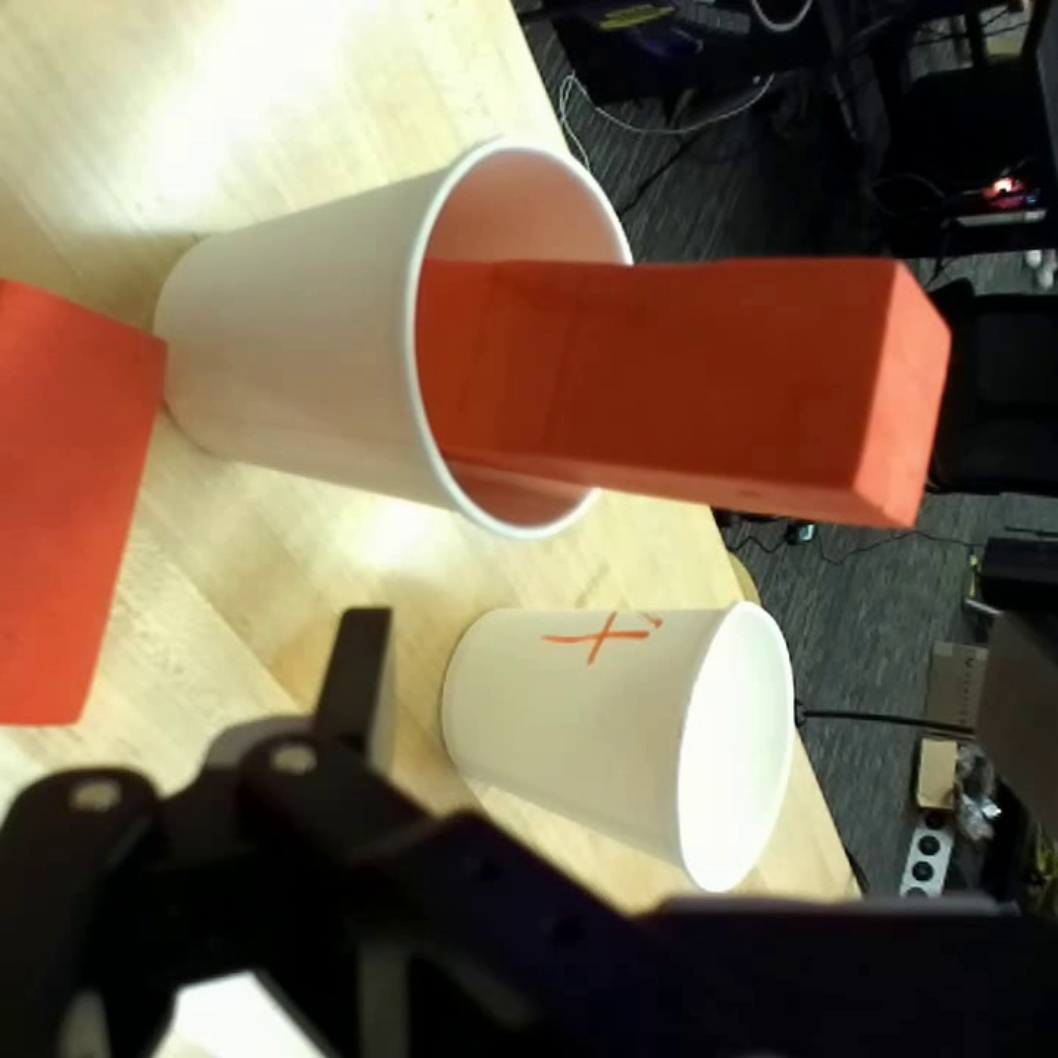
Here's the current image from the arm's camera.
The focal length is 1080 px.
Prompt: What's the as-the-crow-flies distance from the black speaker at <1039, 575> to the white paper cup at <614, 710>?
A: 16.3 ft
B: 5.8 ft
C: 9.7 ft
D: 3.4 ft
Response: A

